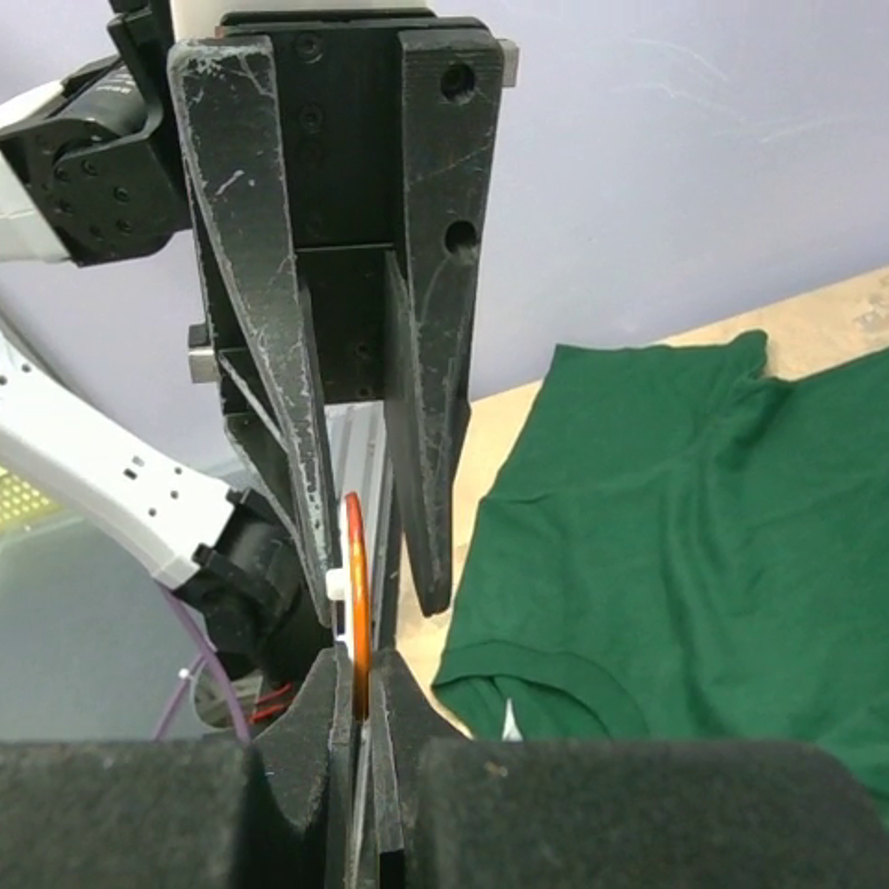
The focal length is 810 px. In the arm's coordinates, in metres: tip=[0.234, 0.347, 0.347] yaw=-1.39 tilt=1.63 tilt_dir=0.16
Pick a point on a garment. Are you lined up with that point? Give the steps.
Garment: at (821, 560)
Where the gripper would land if lowered vertically: (363, 652)
Offset right in the picture ≈ 0.151 m
Offset up in the picture ≈ 0.240 m
Picture right, in the arm's axes = (cos(yaw), sin(yaw)) = (cos(-1.39), sin(-1.39)) = (0.180, -0.984)
Picture up, in the arm's axes = (-sin(yaw), cos(yaw)) = (0.984, 0.180)
Move = offset right · picture right + offset up · picture up = 0.151 · (0.180, -0.984) + 0.240 · (0.984, 0.180) = (0.263, -0.105) m
Goal = tip + move = (0.234, 0.347) + (0.263, -0.105) = (0.497, 0.242) m
Length of the move = √(0.263² + (-0.105)²) = 0.283 m
Lined up (within 0.02 m)? 0.283 ≥ 0.02, so no
